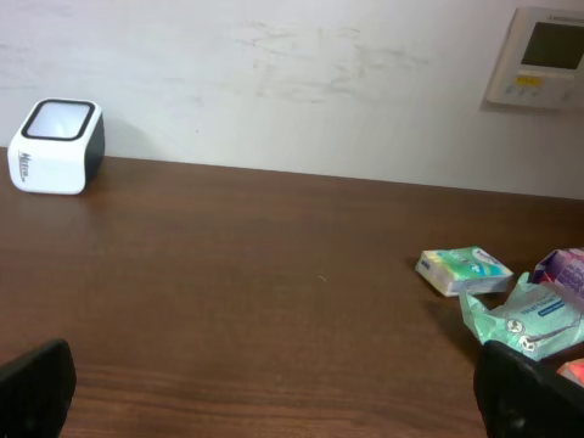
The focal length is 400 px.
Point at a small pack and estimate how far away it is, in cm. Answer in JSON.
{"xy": [465, 269], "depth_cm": 38.6}
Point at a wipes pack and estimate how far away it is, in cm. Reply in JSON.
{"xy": [526, 314], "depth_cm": 31.7}
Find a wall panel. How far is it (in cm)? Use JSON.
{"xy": [559, 55], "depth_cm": 55.9}
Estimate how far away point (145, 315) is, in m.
0.332
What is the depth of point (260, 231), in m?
0.467
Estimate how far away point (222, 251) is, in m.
0.426
